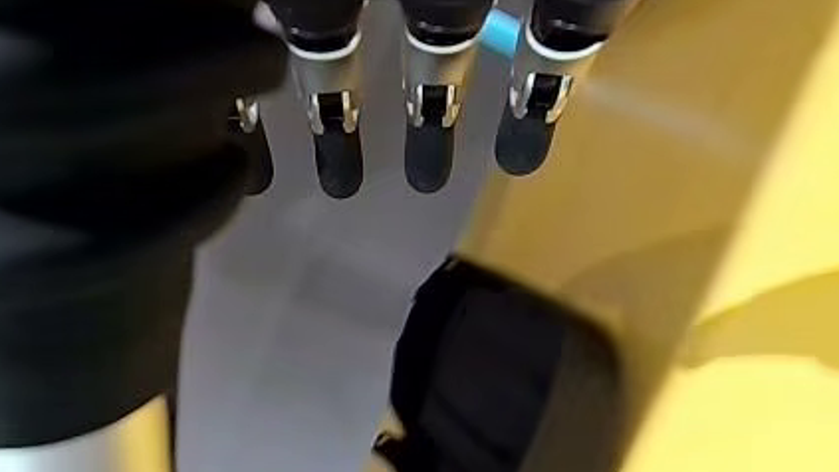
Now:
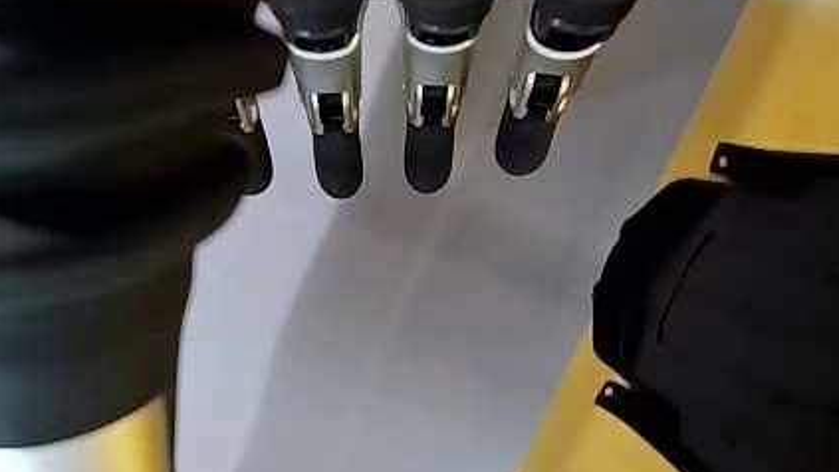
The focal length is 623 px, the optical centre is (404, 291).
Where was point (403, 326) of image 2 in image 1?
[267, 375]
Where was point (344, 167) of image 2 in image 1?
on the gripper
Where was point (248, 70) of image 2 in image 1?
on the gripper
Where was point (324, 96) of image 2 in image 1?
on the gripper
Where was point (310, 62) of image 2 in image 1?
on the gripper
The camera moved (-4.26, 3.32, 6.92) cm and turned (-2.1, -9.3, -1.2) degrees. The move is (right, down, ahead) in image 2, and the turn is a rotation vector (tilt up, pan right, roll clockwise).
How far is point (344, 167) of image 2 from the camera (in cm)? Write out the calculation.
Same point in image 1: it moves with the camera, so can't triangulate
Depth ~ 18.8 cm
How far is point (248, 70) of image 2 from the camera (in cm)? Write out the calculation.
Same point in image 1: it moves with the camera, so can't triangulate
Depth ~ 6.0 cm
